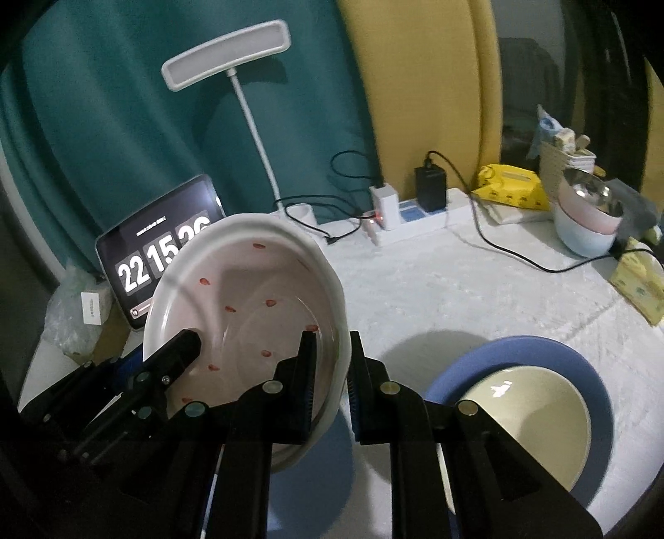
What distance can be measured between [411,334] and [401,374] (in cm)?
4.8

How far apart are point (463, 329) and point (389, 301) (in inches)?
3.81

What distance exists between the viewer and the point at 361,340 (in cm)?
27.6

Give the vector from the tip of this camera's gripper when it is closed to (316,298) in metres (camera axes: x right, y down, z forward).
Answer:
(-0.008, -0.022, 0.003)

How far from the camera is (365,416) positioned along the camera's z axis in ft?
0.222

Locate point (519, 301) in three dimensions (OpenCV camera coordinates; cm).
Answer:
(23.1, 3.8, 24.6)

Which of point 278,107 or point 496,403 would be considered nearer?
point 496,403

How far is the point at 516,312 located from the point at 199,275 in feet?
1.035

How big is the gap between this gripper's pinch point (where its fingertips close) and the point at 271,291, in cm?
4.6

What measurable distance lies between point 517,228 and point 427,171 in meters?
0.179

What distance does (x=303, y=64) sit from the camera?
274 millimetres

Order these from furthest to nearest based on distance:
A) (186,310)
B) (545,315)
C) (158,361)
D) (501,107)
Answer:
(501,107) > (545,315) > (186,310) > (158,361)

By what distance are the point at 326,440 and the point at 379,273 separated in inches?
8.80

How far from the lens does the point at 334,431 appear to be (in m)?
0.198

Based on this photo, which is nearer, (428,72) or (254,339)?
(254,339)

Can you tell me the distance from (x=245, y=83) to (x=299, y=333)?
32.0 cm

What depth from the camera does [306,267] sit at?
119 millimetres

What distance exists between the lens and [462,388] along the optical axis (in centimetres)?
14.9

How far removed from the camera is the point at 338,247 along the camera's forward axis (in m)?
0.406

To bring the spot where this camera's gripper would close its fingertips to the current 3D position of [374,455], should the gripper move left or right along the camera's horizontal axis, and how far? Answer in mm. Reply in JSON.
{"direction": "right", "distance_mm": 39}

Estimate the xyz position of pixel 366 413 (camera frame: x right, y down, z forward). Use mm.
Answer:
(12, 44, 69)

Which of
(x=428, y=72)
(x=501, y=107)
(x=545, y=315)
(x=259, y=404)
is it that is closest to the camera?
(x=259, y=404)

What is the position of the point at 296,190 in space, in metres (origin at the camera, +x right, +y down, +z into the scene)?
(-0.052, -0.126, 0.388)

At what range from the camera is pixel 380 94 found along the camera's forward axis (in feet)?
0.954

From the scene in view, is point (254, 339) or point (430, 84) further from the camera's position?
point (430, 84)

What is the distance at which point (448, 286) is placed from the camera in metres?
0.296

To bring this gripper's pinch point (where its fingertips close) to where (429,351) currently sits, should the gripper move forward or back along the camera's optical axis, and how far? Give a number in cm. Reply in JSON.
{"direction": "forward", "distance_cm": 11.3}
